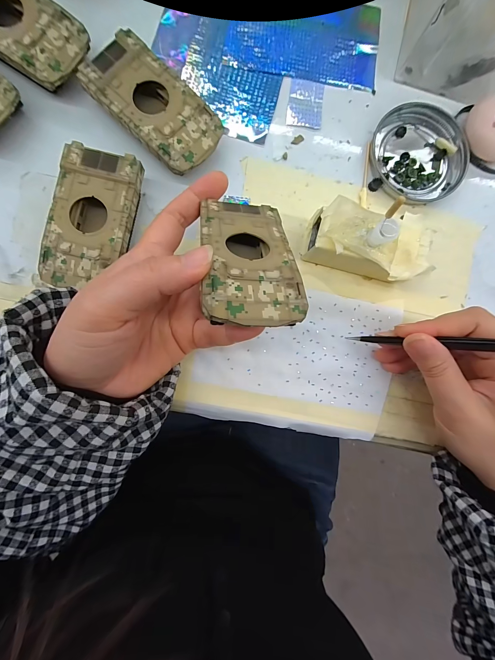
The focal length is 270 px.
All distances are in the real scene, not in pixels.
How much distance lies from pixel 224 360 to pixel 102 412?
9.2 centimetres

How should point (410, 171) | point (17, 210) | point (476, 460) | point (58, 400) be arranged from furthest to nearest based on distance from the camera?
point (410, 171)
point (17, 210)
point (476, 460)
point (58, 400)

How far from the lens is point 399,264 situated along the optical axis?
7.33 inches

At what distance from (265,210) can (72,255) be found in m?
0.130

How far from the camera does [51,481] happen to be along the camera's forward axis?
0.174 m

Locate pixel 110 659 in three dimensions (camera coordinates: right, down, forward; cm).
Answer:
(-6.2, 15.0, 12.4)

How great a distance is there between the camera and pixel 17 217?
20.1cm

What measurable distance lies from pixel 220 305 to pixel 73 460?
0.490 feet

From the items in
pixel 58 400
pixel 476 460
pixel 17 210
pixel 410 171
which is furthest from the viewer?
pixel 410 171

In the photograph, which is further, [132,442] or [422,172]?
[422,172]

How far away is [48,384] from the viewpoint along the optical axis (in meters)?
0.126

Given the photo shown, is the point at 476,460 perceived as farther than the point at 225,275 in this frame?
Yes

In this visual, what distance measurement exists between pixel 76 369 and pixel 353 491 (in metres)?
1.165

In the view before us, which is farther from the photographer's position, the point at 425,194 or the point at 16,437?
the point at 425,194

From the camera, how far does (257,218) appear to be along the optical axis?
0.169m

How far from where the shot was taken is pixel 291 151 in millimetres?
219

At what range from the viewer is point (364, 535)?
38.38 inches

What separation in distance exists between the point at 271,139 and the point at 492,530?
0.310m

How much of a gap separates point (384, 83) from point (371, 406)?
0.880 feet

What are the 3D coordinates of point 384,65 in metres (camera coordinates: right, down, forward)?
(0.114, -0.221, 0.228)

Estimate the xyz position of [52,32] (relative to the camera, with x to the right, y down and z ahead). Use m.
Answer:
(-0.133, -0.203, 0.186)

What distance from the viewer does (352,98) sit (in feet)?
0.737

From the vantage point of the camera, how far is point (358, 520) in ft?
3.251
